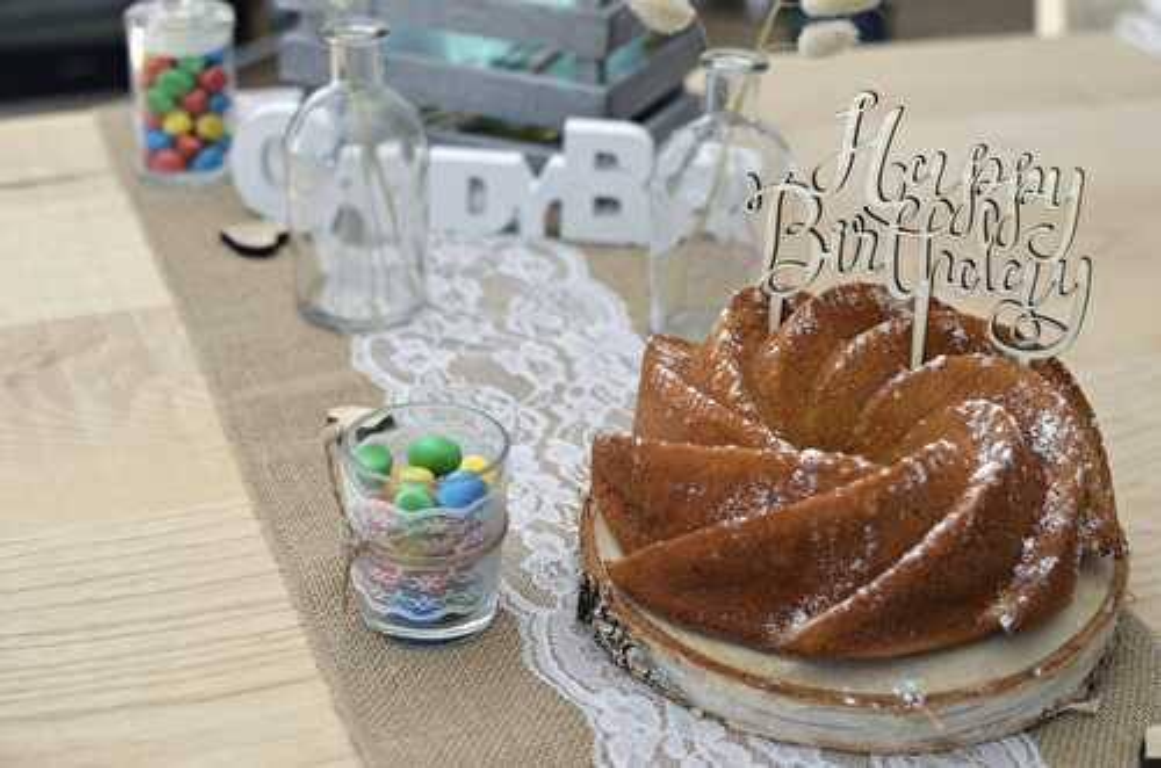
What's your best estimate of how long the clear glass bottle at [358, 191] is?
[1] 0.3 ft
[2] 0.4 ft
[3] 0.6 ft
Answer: 3
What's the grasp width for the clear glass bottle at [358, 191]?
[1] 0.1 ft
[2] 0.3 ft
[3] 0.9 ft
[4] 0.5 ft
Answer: 2
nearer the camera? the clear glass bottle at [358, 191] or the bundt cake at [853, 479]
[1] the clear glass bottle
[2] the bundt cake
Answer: 2
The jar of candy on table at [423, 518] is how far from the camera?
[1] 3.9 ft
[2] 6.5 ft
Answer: 1
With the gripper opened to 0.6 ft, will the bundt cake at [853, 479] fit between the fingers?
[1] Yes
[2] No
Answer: 2
